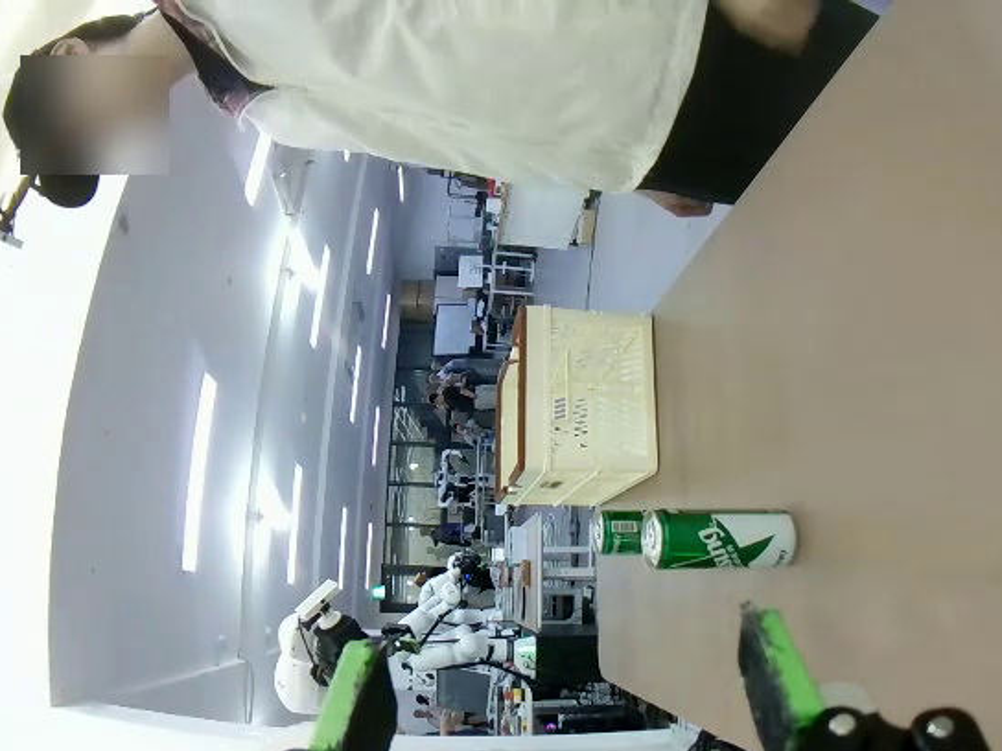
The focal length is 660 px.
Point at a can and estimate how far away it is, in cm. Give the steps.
Pixel: (680, 538)
Edge pixels: (719, 512), (719, 567)
Apparent size = 567 - 512 = 55 px
Physical size: about 4.9 cm
Distance from the camera = focal length * physical size / apparent size = 660 * 4.9 / 55 = 58.8 cm
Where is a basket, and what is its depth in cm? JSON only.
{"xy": [579, 437], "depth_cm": 94.2}
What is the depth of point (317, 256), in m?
4.336
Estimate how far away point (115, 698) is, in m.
1.998
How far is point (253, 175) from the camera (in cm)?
318.4
